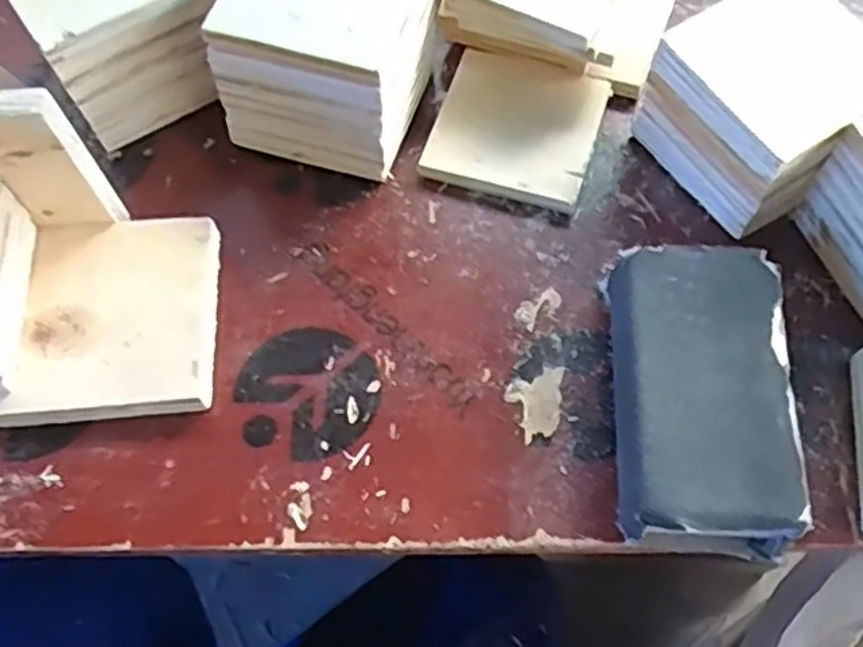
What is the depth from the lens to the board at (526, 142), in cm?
44.6
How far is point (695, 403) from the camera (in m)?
0.346
